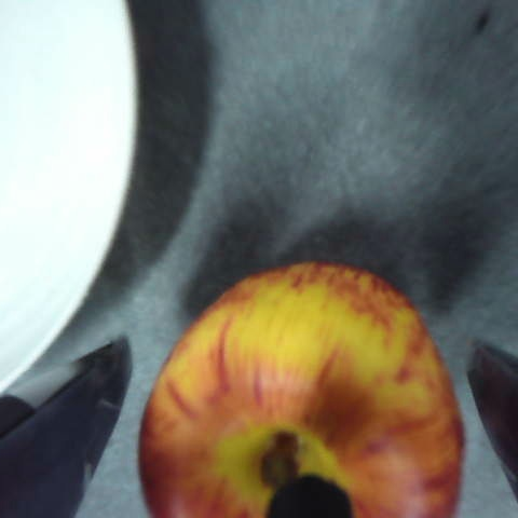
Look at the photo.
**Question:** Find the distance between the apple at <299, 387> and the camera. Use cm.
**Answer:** Roughly 9 cm.

